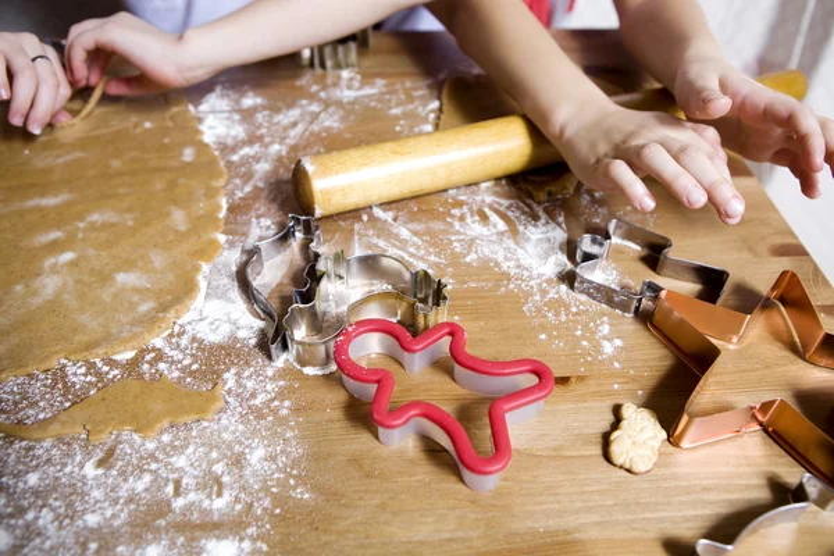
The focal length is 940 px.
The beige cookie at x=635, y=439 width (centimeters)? 2.6 cm
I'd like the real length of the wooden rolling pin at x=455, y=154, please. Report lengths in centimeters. 33.4 cm
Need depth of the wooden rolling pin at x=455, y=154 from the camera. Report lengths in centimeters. 60.7 cm
